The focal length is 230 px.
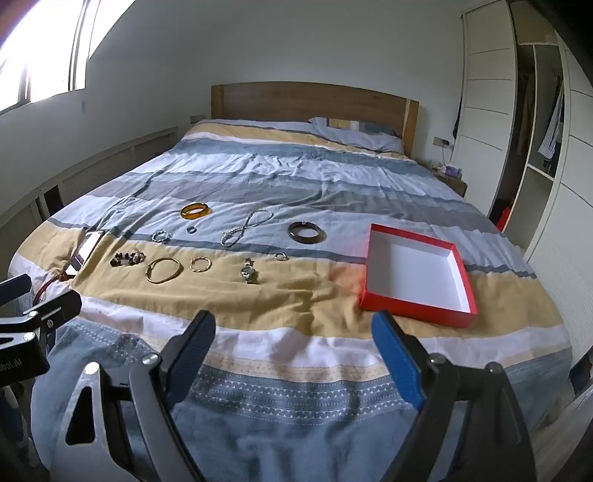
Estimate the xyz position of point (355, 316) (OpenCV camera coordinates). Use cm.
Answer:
(9.1, 9.8, 31.4)

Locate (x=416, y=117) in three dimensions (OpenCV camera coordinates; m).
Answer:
(1.089, -1.160, 1.546)

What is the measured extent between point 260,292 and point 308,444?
0.721ft

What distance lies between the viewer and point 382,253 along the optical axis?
44.3cm

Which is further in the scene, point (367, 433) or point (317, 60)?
point (317, 60)

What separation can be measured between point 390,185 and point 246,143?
36.15 inches

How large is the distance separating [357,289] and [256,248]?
0.202 m

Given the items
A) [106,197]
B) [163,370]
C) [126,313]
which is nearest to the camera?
[163,370]

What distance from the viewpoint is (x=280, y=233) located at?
48.1cm

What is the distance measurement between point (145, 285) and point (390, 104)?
2.106 m

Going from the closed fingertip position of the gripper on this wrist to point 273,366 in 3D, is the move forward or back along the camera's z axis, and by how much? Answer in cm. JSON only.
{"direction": "forward", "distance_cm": 10.6}

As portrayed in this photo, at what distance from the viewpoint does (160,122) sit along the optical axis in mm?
1638

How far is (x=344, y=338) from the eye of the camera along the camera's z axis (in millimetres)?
283

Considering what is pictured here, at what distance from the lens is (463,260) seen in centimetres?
42.7

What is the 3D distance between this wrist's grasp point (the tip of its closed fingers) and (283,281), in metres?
0.230

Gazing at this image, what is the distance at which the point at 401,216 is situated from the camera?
0.587 metres

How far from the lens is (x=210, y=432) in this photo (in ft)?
0.542

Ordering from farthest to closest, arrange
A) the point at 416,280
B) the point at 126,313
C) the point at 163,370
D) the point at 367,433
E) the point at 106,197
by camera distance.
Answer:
the point at 106,197 > the point at 416,280 > the point at 126,313 > the point at 367,433 > the point at 163,370

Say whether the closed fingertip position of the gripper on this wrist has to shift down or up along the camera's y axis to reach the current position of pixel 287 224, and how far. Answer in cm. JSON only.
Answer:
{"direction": "up", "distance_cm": 9.2}

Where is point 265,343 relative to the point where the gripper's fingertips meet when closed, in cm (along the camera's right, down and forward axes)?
(-3.5, 7.8, 12.8)

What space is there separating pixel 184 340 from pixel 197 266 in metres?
0.331

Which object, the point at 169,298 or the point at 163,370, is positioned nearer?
the point at 163,370

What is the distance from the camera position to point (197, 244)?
1.422ft

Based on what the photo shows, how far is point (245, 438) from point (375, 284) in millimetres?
310

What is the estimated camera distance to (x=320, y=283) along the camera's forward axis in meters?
0.356

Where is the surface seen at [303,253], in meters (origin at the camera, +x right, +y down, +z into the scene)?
(0.019, 0.009, 0.431)

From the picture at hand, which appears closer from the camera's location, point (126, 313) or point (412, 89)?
point (126, 313)
